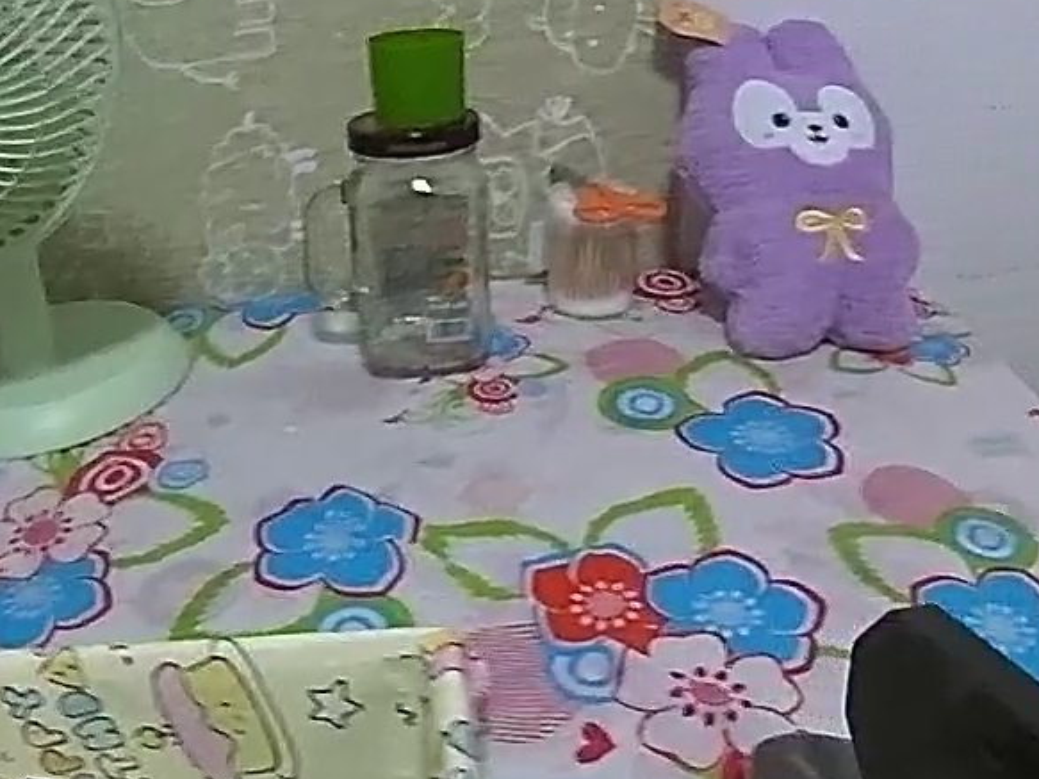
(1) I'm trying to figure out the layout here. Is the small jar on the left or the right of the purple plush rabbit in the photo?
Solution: Left
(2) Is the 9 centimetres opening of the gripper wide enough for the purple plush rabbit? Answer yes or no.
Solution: No
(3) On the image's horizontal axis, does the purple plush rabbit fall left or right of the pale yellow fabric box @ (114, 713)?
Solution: Right
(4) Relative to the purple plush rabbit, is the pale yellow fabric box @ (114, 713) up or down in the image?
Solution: Down
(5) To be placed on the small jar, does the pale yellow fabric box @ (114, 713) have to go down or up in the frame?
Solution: Up
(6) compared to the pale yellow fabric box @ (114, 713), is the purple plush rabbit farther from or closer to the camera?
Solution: Farther
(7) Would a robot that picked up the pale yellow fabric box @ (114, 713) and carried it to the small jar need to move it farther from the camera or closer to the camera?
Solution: Farther
